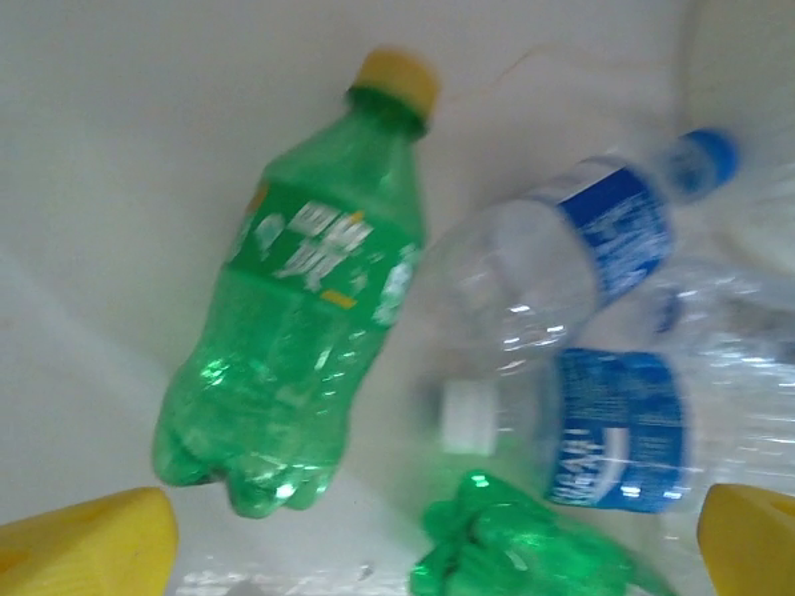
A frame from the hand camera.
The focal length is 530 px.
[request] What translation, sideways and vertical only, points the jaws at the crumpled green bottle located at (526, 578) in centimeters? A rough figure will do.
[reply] right: 3; down: 9
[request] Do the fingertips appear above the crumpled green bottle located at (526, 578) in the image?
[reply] yes
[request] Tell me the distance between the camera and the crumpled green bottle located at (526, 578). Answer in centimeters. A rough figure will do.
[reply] 18
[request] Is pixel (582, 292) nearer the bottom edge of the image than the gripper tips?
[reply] no
